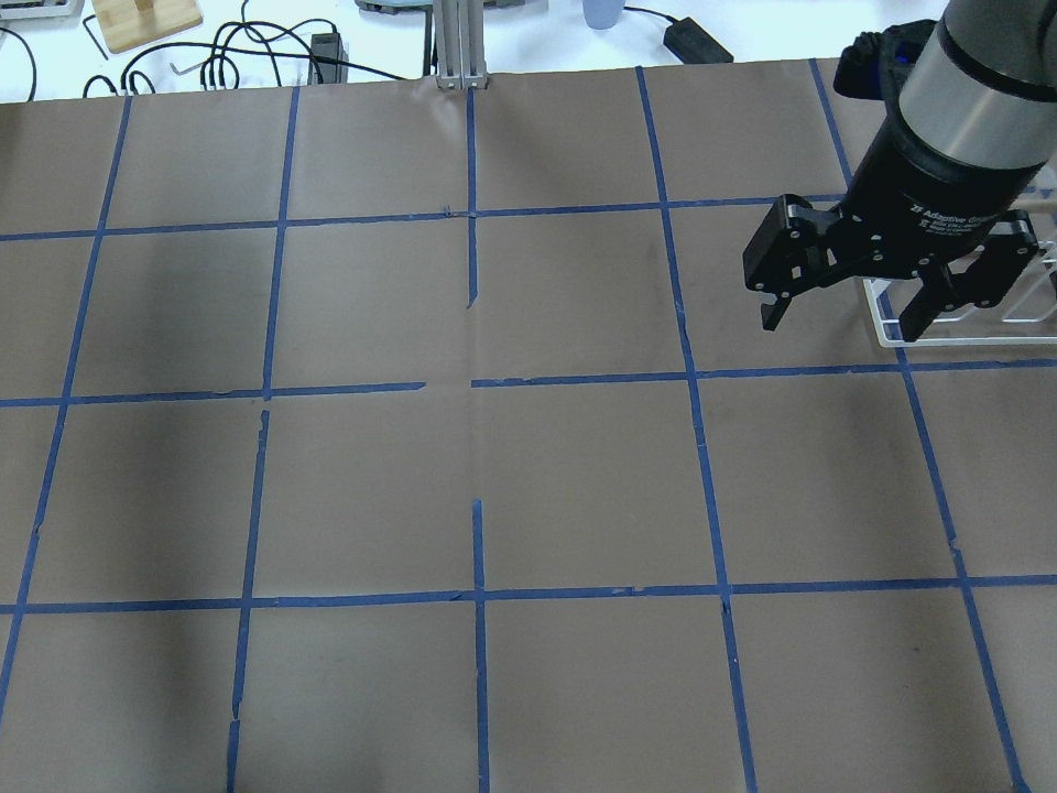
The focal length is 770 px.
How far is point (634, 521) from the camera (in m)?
0.807
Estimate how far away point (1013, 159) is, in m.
0.351
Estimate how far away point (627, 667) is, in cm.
74.9
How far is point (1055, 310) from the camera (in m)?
0.873
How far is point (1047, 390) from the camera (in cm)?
84.1
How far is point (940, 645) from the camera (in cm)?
74.4
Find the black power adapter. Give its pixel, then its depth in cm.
(685, 40), 116.2 cm
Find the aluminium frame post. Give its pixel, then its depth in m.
(459, 34), 0.985 m
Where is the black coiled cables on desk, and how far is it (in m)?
(315, 40), 1.216 m
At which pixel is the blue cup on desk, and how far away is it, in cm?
(599, 14), 118.9 cm
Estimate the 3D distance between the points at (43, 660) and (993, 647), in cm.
93.6
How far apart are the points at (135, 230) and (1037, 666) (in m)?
1.113
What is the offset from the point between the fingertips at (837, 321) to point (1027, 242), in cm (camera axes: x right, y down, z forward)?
5.6, -3.3, -10.1
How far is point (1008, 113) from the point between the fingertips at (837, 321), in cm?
20.8
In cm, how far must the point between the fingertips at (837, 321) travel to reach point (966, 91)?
21.0
